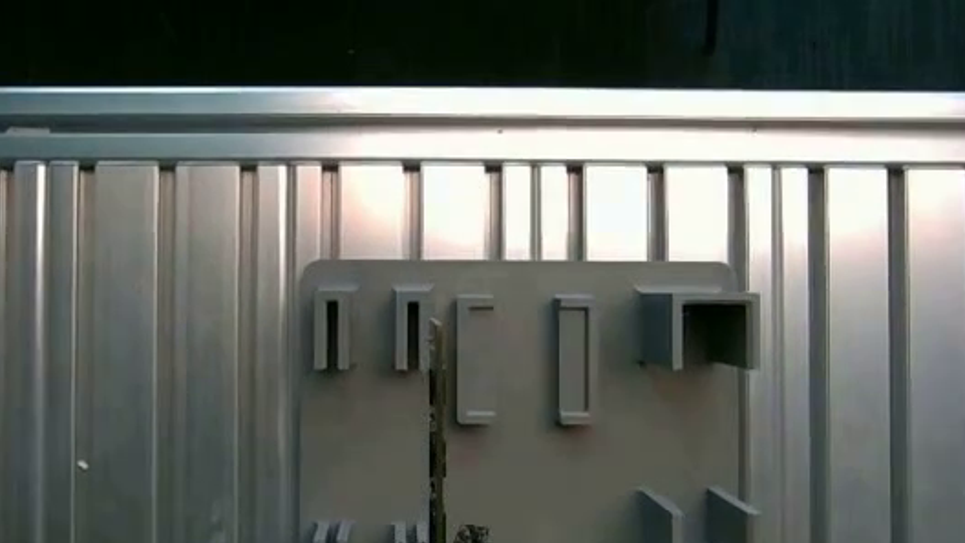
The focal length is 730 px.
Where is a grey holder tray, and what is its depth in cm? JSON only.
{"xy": [596, 417], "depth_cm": 34.2}
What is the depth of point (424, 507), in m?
0.34
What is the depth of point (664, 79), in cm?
116.2
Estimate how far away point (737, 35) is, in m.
1.17
